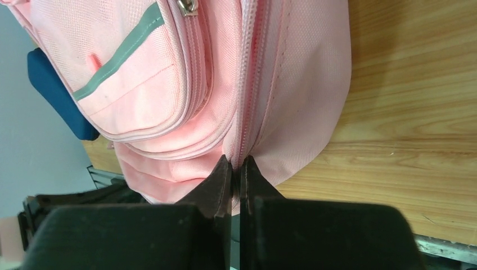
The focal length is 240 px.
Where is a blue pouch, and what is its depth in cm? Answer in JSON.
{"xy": [53, 95], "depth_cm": 46.7}
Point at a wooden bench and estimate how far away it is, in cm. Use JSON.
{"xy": [405, 112], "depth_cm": 13.6}
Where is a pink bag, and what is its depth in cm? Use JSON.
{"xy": [169, 84], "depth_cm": 16.4}
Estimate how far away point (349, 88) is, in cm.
15.1
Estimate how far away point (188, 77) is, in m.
0.150
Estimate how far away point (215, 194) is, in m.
0.087
